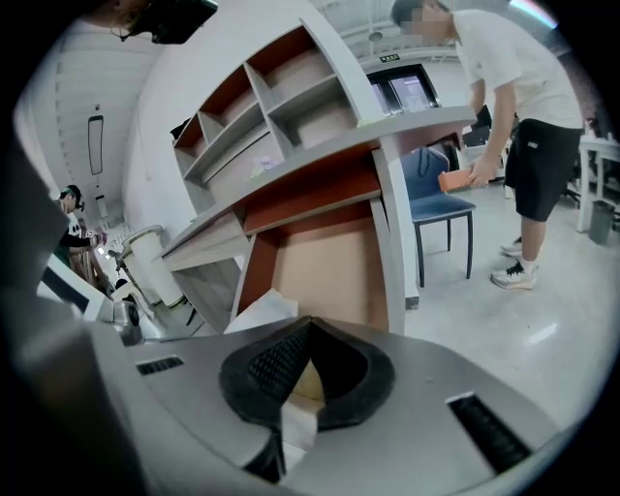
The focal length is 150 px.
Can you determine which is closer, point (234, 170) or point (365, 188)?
point (365, 188)

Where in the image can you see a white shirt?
[523, 106]

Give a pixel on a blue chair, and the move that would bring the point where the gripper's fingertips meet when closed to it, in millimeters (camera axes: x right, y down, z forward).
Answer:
(442, 208), offset (697, -234, 499)

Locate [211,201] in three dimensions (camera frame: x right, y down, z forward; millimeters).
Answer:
(-599, -251, 749)

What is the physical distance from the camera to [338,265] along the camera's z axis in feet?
0.636

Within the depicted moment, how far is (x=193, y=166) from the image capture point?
54.4cm

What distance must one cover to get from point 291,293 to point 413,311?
74.2cm

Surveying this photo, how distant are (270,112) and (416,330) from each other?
104.6cm

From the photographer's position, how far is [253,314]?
0.125 meters

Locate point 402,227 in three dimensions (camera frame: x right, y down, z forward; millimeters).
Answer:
(355, -62, 514)

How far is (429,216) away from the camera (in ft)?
1.961

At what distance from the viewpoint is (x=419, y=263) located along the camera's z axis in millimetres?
691

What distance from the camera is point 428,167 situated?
0.735 m

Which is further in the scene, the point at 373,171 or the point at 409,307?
the point at 409,307

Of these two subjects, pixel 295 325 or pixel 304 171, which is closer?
pixel 295 325

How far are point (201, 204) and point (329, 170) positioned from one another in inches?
33.47

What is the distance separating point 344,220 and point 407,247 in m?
0.477

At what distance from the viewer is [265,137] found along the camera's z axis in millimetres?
514

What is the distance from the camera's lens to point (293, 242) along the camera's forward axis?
0.251 meters
